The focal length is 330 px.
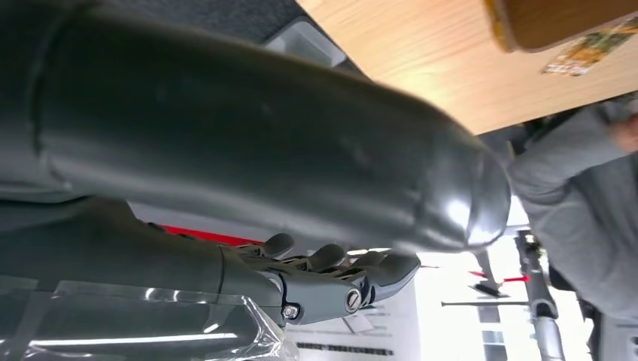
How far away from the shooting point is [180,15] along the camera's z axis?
47.39 inches

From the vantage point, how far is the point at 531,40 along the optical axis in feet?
0.489

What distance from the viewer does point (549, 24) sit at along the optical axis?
14.7 centimetres
